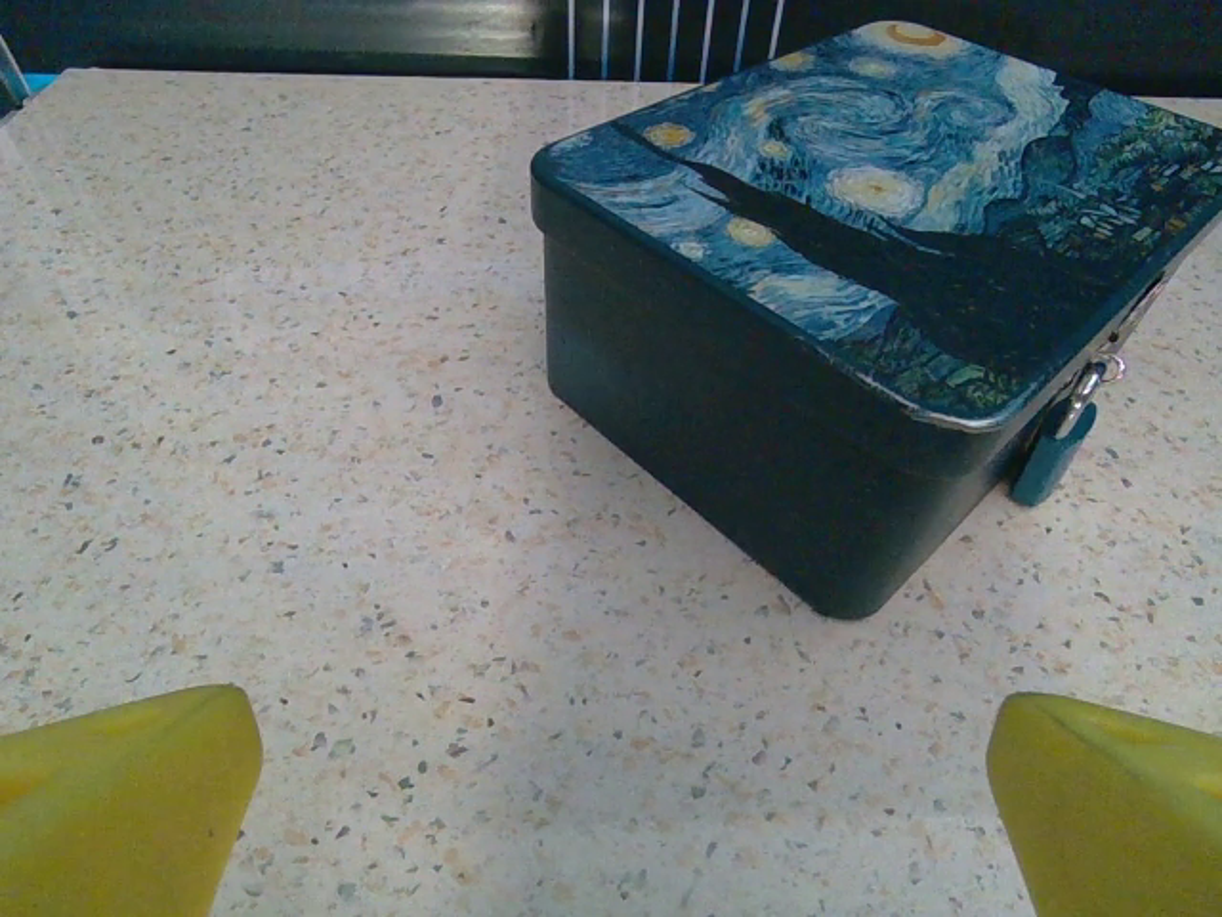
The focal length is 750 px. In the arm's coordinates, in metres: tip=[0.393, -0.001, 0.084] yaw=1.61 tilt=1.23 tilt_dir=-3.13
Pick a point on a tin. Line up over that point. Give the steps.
Tin: at (762, 402)
Going straight down, the gripper lands at: (600, 884)
Offset right in the image: about 0.031 m
Offset up in the image: about 0.081 m
Image right, in the arm's axes = (cos(yaw), sin(yaw)) = (cos(1.61), sin(1.61)) = (-0.039, 0.999)
Image up, in the arm's axes = (-sin(yaw), cos(yaw)) = (-0.999, -0.039)
Move = offset right * image right + offset up * image up = 0.031 * (-0.039, 0.999) + 0.081 * (-0.999, -0.039) = (-0.082, 0.028) m
Goal = tip + move = (0.393, -0.001) + (-0.082, 0.028) = (0.311, 0.027) m
Distance to move = sqrt((-0.082)^2 + 0.028^2) = 0.087 m
Already lined up (within 0.02 m)? 0.087 >= 0.02, so no
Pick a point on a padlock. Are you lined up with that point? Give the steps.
Padlock: at (1054, 449)
Going straight down, the gripper lands at: (600, 884)
Offset right in the image: about 0.119 m
Offset up in the image: about 0.100 m
Image right, in the arm's axes = (cos(yaw), sin(yaw)) = (cos(1.61), sin(1.61)) = (-0.039, 0.999)
Image up, in the arm's axes = (-sin(yaw), cos(yaw)) = (-0.999, -0.039)
Move = offset right * image right + offset up * image up = 0.119 * (-0.039, 0.999) + 0.100 * (-0.999, -0.039) = (-0.105, 0.115) m
Goal = tip + move = (0.393, -0.001) + (-0.105, 0.115) = (0.288, 0.114) m
Distance to move = sqrt((-0.105)^2 + 0.115^2) = 0.156 m
Lined up (within 0.02 m)? 0.156 >= 0.02, so no
